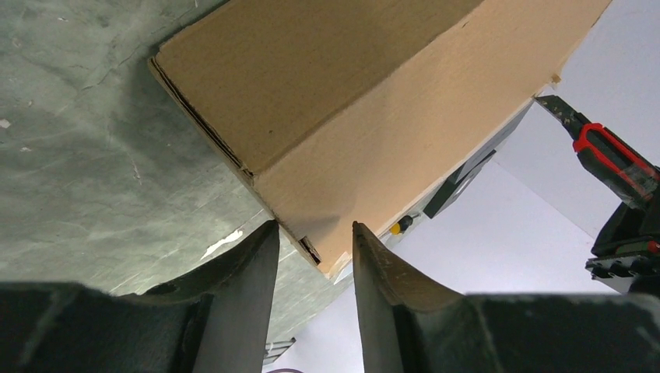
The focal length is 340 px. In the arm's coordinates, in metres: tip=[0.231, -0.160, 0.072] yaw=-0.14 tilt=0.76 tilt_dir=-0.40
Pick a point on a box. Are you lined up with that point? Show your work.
Box: at (347, 95)
Going straight down, the gripper lands at: (315, 227)
Gap right in the image ~ 0.021 m
Gap up in the image ~ 0.063 m
Image right, in the arm's axes = (cos(yaw), sin(yaw)) = (cos(-0.14), sin(-0.14)) = (0.990, -0.140)
Image up, in the arm's axes = (-sin(yaw), cos(yaw)) = (0.140, 0.990)
Move = gap right * image right + gap up * image up = 0.021 * (0.990, -0.140) + 0.063 * (0.140, 0.990) = (0.030, 0.059) m
New position = tip + move = (0.231, -0.160) + (0.030, 0.059) = (0.261, -0.101) m
Length of the move = sqrt(0.030**2 + 0.059**2) = 0.066 m
Lined up (within 0.02 m)? 0.066 >= 0.02, so no
